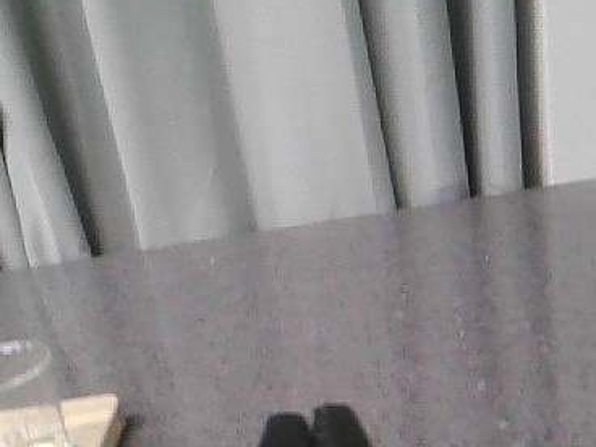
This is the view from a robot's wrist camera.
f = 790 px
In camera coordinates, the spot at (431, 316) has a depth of 53 centimeters.
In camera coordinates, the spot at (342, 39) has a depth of 71 centimeters.
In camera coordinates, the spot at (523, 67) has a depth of 74 centimeters.
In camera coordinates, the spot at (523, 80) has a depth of 75 centimeters.
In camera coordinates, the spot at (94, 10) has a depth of 69 centimeters.
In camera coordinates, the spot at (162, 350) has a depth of 54 centimeters.
